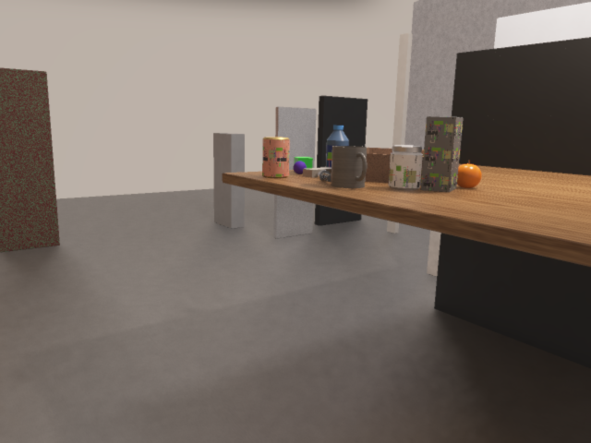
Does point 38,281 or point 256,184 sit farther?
point 38,281

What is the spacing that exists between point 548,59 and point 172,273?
2.041 m

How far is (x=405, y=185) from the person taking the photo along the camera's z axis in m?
1.104

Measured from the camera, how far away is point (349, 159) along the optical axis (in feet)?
3.638

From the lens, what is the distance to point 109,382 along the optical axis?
151.2 cm

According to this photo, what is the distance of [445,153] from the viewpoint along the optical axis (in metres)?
1.082

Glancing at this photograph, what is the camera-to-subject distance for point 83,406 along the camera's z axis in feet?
4.534

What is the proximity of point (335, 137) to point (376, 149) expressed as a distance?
0.270 metres

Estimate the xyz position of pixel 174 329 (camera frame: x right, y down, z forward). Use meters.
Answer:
(-0.492, 0.440, 1.908)

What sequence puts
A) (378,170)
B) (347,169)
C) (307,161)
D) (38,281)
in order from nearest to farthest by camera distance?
(347,169) < (378,170) < (307,161) < (38,281)

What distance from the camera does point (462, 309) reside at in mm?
2085

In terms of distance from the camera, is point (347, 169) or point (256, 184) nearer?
point (347, 169)

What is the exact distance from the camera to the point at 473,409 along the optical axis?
1.419 meters

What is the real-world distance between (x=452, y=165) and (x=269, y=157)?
47.7cm

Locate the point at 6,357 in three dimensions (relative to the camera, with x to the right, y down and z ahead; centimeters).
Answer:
(-101.3, 47.8, 165.3)

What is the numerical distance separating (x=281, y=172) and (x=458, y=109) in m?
1.077

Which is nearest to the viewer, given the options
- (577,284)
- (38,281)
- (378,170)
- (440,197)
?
(440,197)

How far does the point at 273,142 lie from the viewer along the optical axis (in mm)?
1269

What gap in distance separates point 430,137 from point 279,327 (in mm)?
1141

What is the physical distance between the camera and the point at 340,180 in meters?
1.125

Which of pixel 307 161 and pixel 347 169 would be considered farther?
pixel 307 161

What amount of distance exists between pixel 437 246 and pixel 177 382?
168.0 centimetres

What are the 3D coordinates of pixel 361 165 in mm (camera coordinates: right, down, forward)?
(157, -133, 1122)
